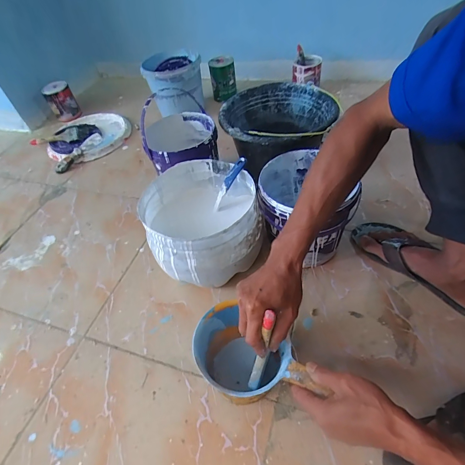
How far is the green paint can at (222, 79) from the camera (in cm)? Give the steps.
Edge pixels: (218, 56), (225, 100)
Physical size ≈ 18.5 cm
Size in pixels = √((225 - 218)² + (100 - 56)²) = 45 px
Focal length ≈ 290 px
Depth = focal length × physical size / size in pixels = 290 × 18.5 / 45 = 119.2 cm
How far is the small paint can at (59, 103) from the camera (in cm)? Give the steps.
Edge pixels: (51, 82), (71, 120)
Physical size ≈ 18.2 cm
Size in pixels = √((71 - 51)² + (120 - 82)²) = 43 px
Depth = focal length × physical size / size in pixels = 290 × 18.2 / 43 = 122.7 cm
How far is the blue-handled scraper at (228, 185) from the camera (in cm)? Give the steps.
Edge pixels: (245, 159), (213, 210)
Physical size ≈ 13.0 cm
Size in pixels = √((245 - 213)² + (210 - 159)²) = 60 px
Depth = focal length × physical size / size in pixels = 290 × 13.0 / 60 = 62.8 cm
